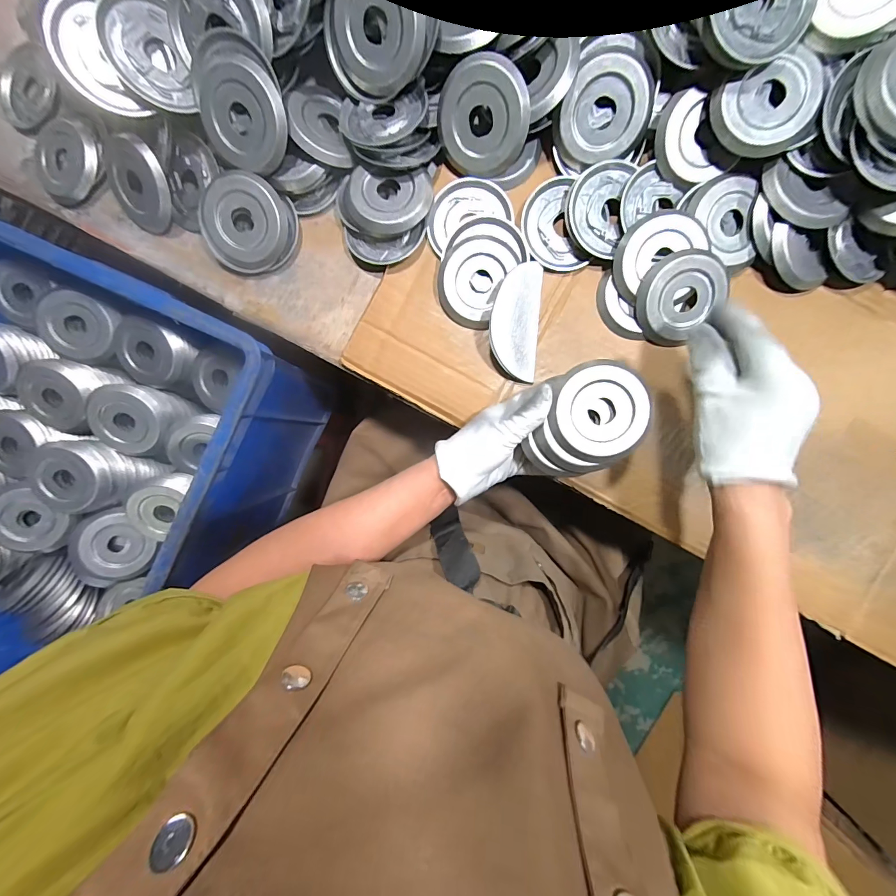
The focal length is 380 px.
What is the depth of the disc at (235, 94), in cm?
34.7
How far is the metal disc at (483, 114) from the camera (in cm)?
34.7
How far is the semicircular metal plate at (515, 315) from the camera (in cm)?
37.5
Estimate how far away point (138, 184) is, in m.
0.39
